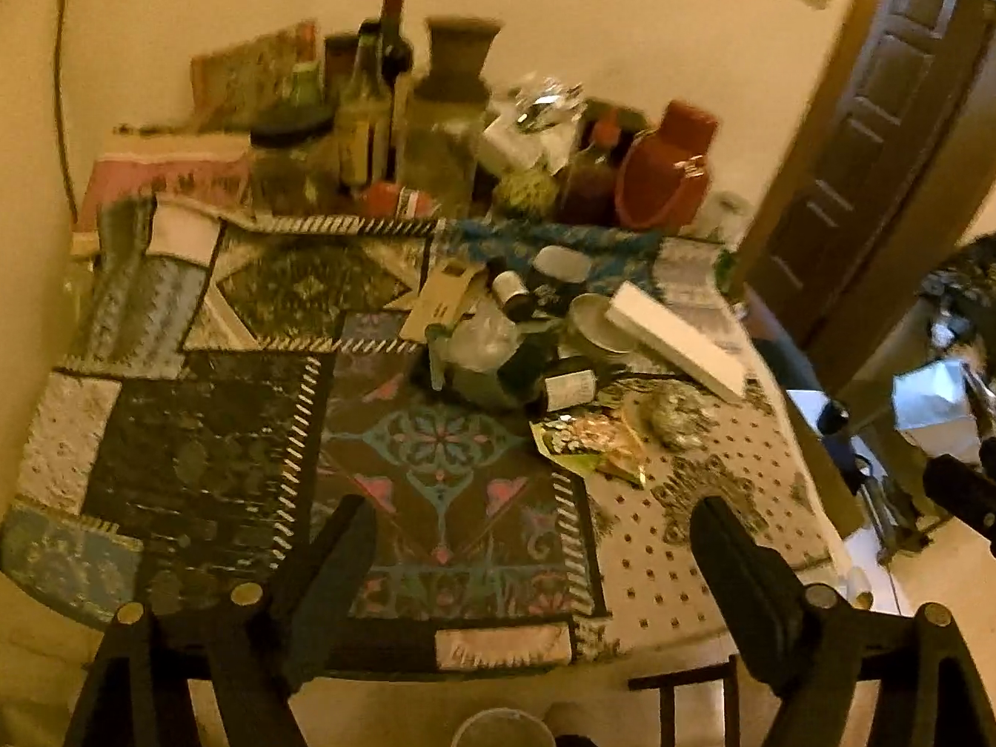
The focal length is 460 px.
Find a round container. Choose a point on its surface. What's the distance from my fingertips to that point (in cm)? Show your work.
Where the fingertips would meet: at (530, 498), depth ≈ 13.1 cm
Round container: at (595, 333), depth ≈ 39.9 cm
Ahead = object depth − fingertip depth = 39.9 − 13.1 = 26.8 cm
Right of the fingertips ≈ 5.7 cm
Down from the fingertips ≈ -7.6 cm
Distance = √(ahead² + right² + down²) = √(26.8² + 5.7² + (-7.6)²) = 28.4 cm
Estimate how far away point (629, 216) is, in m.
0.488
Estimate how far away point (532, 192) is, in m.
0.494
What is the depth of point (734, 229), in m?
0.806
